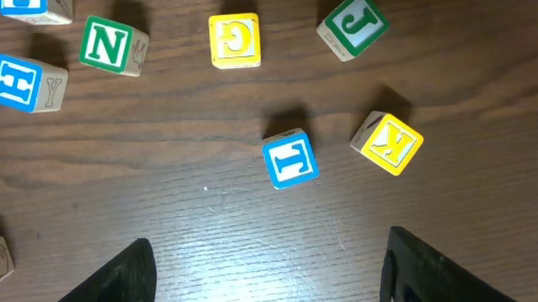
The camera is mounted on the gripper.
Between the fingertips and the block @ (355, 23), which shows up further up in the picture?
In the picture, the block @ (355, 23) appears further up.
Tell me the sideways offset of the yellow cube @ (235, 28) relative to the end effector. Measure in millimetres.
Something like 17 millimetres to the left.
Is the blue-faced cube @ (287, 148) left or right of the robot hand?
Going by the photo, right.
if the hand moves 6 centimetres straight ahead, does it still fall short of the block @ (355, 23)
yes
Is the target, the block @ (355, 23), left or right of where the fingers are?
I'm going with right.
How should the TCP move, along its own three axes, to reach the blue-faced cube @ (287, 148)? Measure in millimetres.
Go 16 millimetres to the right, 25 millimetres down and 123 millimetres forward.
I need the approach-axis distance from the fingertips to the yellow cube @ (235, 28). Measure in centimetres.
14.5 centimetres or so.
